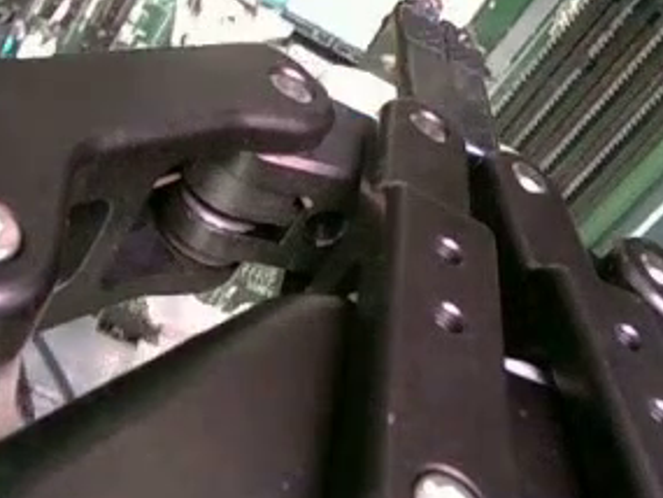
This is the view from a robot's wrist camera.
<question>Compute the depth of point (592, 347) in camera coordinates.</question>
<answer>9.2 cm.</answer>
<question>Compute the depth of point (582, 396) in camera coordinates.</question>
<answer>8.9 cm.</answer>
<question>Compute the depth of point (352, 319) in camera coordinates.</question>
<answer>8.6 cm.</answer>
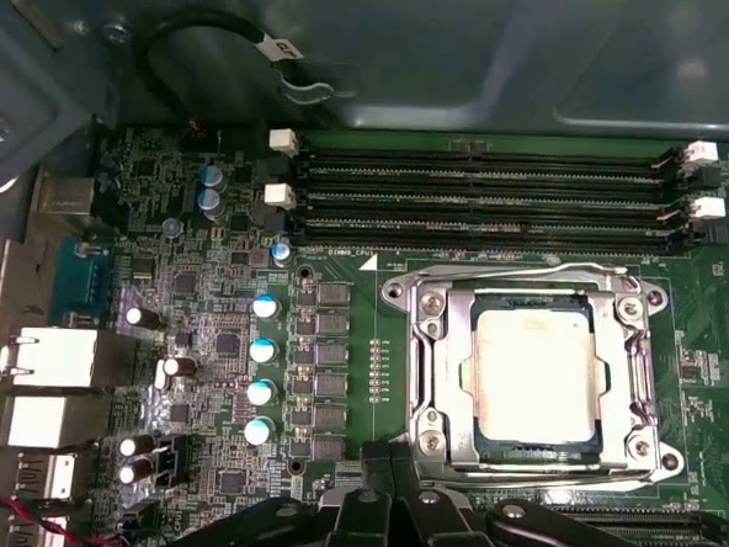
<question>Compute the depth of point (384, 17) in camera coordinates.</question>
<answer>13.5 cm.</answer>
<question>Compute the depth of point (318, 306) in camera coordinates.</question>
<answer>17.1 cm.</answer>
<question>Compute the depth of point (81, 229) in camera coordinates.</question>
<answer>16.7 cm.</answer>
